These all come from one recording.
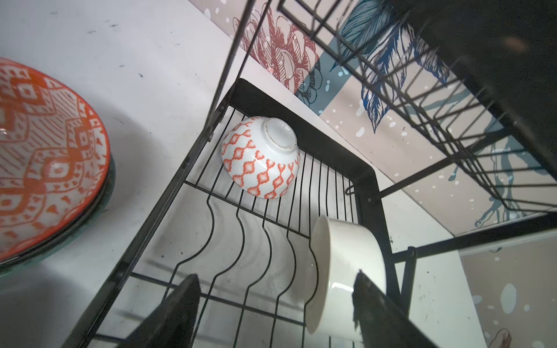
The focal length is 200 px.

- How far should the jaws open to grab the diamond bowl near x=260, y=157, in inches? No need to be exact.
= 4
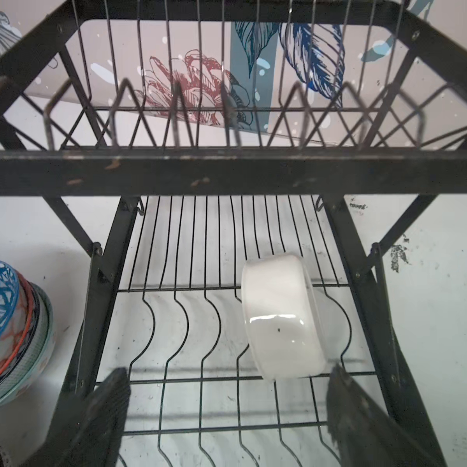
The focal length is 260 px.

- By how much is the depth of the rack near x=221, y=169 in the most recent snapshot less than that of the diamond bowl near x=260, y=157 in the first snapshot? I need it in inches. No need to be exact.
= 5
